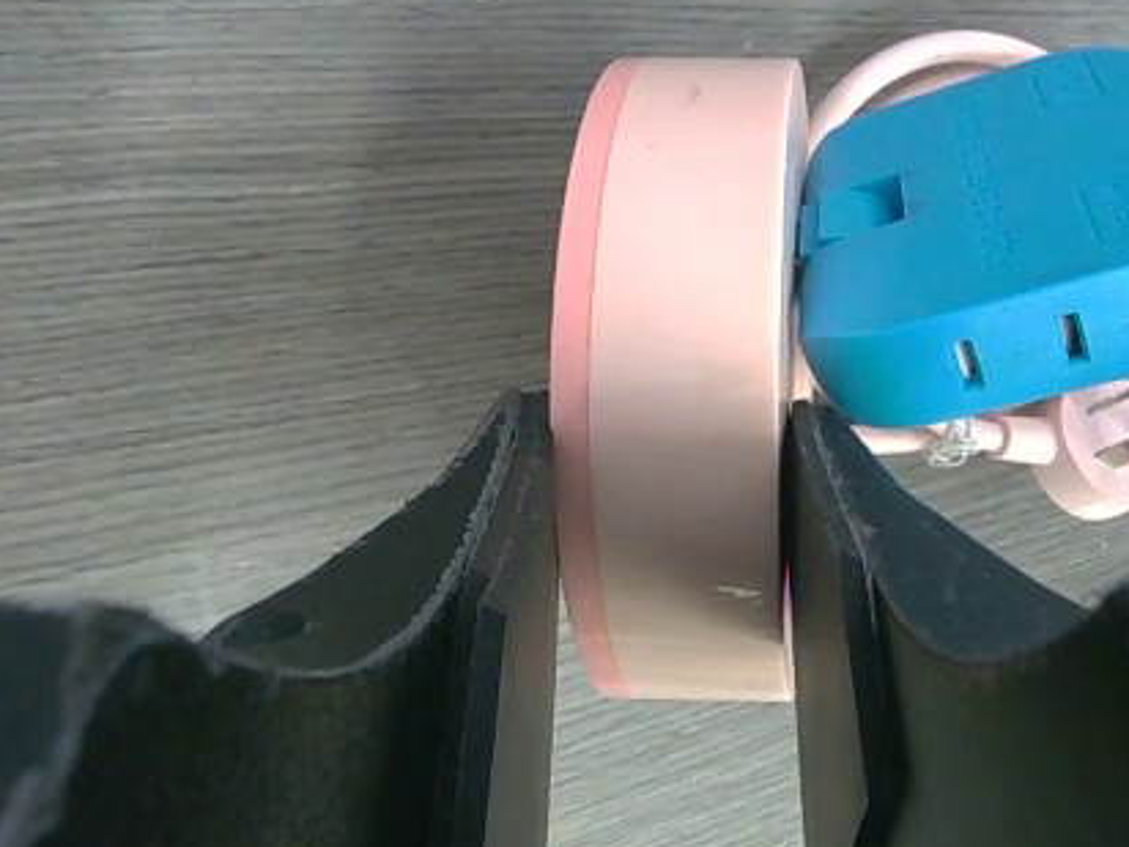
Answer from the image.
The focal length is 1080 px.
For an observer opposite the camera and looking at it, does the pink socket appear to the right of the blue adapter?
yes

Swinging the camera left or right would put the blue adapter farther from the centre of view. Which is it?
left

